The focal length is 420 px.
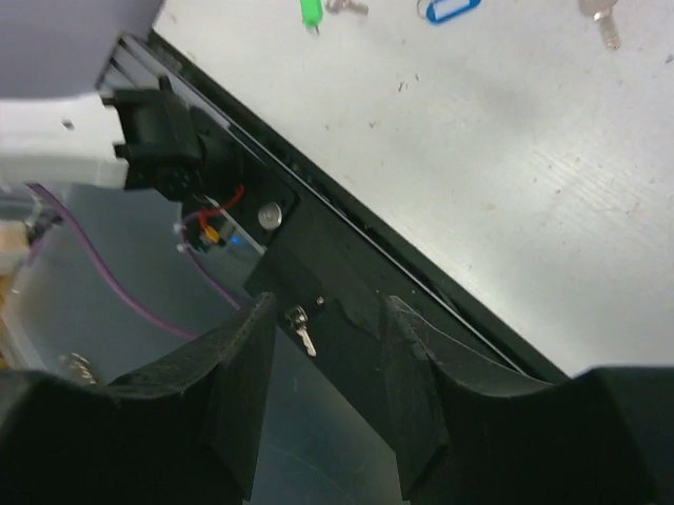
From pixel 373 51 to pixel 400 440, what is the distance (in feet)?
1.251

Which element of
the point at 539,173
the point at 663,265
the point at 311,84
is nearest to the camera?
the point at 663,265

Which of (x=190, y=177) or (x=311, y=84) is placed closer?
(x=190, y=177)

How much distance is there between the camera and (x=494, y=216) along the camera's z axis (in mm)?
345

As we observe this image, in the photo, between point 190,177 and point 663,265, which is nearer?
point 663,265

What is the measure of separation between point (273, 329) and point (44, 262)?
0.689 metres

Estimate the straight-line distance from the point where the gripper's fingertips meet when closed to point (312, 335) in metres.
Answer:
0.285

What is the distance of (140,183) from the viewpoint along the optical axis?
1.181 ft

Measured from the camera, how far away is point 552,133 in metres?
0.325

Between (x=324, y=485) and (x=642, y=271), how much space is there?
34.5cm

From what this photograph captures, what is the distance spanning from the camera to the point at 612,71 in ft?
1.005

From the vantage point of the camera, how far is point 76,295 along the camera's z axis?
0.625 metres

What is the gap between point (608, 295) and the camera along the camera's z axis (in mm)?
306

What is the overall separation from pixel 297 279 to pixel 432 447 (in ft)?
1.196

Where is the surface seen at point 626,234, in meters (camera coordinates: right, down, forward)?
(0.214, -0.012, 0.301)

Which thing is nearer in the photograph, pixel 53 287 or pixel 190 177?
pixel 190 177

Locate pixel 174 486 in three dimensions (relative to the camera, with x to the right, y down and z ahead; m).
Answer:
(-0.024, 0.035, 0.061)

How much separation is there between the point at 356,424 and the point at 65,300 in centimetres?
50.6

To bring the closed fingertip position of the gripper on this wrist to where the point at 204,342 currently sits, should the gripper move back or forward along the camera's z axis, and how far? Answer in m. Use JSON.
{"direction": "back", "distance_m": 0.052}

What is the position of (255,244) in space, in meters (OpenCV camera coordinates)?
(-0.089, -0.007, 0.463)

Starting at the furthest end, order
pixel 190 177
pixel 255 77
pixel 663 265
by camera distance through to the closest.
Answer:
pixel 255 77, pixel 190 177, pixel 663 265

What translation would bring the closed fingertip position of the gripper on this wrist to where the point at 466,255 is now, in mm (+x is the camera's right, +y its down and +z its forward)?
(116, -15, 207)

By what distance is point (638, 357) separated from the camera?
0.297m

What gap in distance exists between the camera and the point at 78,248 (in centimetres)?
62.5

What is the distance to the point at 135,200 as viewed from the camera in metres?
0.564

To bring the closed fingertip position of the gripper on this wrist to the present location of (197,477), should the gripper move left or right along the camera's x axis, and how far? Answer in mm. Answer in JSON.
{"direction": "left", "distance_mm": 20}

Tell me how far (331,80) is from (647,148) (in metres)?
0.280
